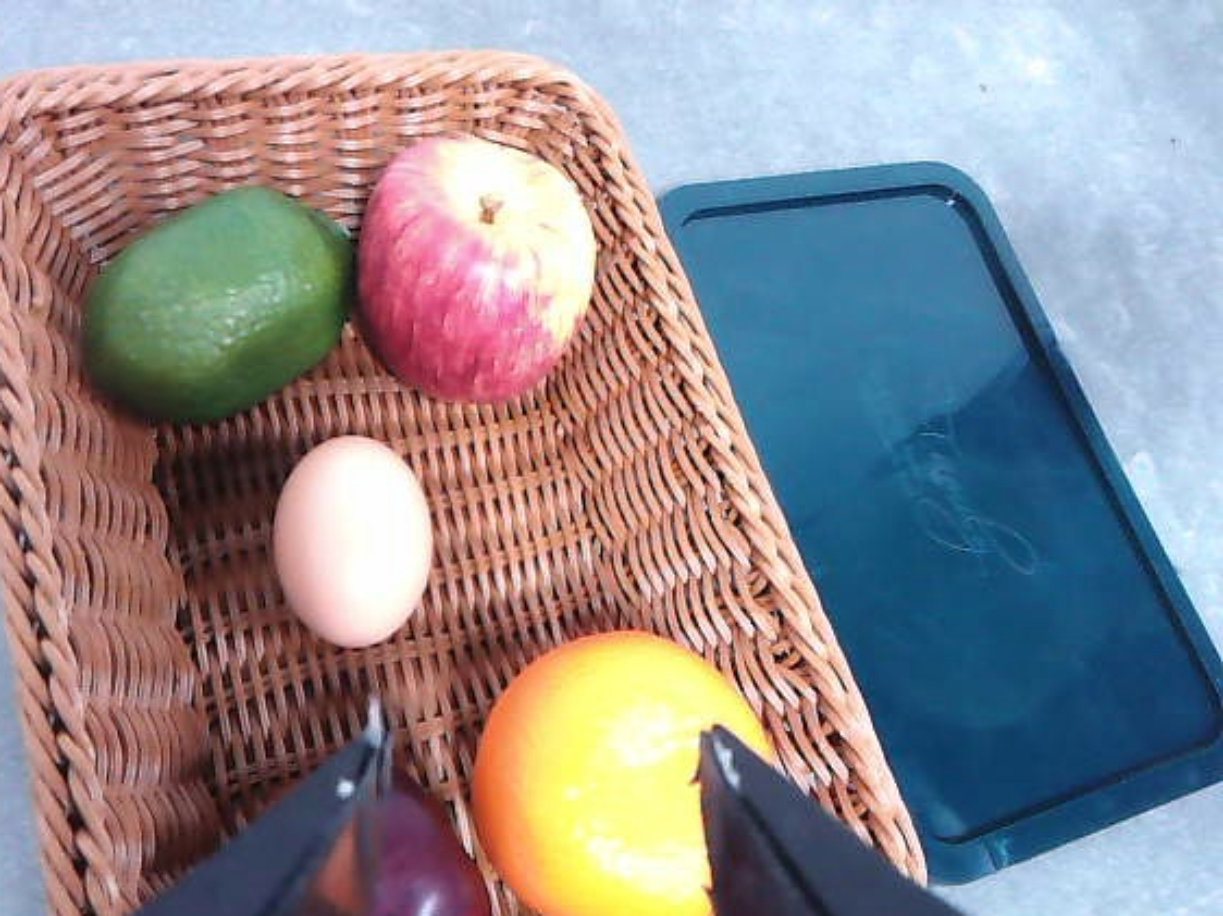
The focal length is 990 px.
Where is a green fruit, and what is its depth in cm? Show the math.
Pixel: (218, 299)
Endpoints: (95, 380), (344, 233)
Size in pixels = √((344 - 95)² + (380 - 233)²) = 289 px
Physical size ≈ 8.2 cm
Distance = focal length × physical size / size in pixels = 990 × 8.2 / 289 = 28.1 cm
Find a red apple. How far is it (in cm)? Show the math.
Pixel: (475, 266)
Endpoints: (431, 395), (513, 149)
Size in pixels = √((513 - 431)² + (395 - 149)²) = 259 px
Physical size ≈ 7.6 cm
Distance = focal length × physical size / size in pixels = 990 × 7.6 / 259 = 29.1 cm
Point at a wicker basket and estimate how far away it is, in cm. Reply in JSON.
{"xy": [40, 545], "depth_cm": 22.7}
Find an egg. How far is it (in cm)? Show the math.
Pixel: (353, 540)
Endpoints: (353, 436), (353, 647)
Size in pixels = 647 - 436 = 211 px
Physical size ≈ 5.9 cm
Distance = focal length × physical size / size in pixels = 990 × 5.9 / 211 = 27.7 cm
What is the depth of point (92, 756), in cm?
21.5
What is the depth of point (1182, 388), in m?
0.432
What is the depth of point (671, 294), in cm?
30.5
